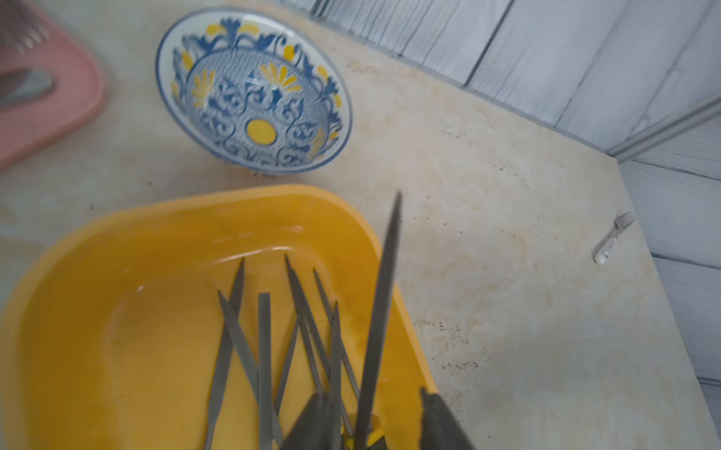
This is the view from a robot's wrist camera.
- How far away from the viewer does the bowl @ (254, 92) sit? Answer in a sentence.
- Looking through the camera, the bowl @ (254, 92) is about 238 mm away.
- The storage box @ (167, 231) is how far from the camera? Answer in a sentence.
- The distance between the lens and the storage box @ (167, 231) is 149 mm.
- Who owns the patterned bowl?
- The photo gives no way to tell who owns the bowl.
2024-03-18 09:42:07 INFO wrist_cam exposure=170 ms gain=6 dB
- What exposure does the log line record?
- The log line records an exposure of 170 ms.
- Depth estimate for the files @ (230, 343), please. Answer in a sentence.
- Relative to the camera, the files @ (230, 343) sit at a depth of 182 mm.
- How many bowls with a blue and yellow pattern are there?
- Just one
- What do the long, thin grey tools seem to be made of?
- They seem to be made of metal.
